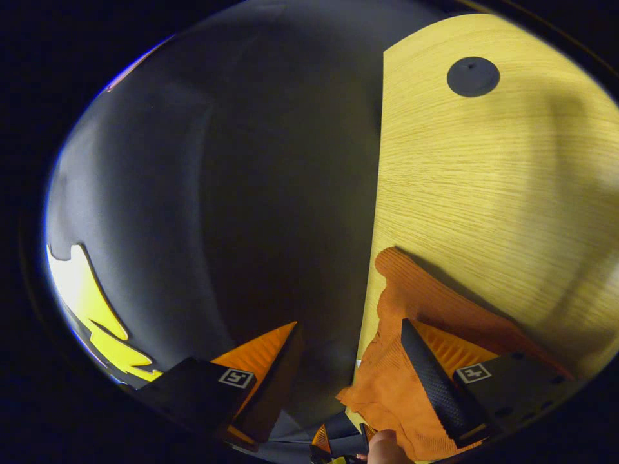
Would you say point x=498, y=106 or point x=207, y=105 is farther from the camera? -> Point x=207, y=105
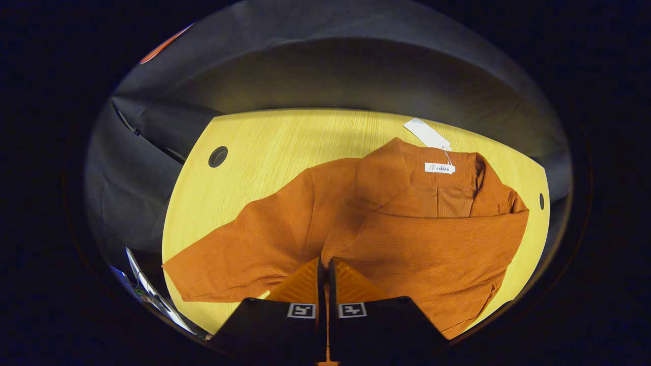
Would you say point x=339, y=244 or point x=304, y=206 is farther from the camera? -> Point x=304, y=206
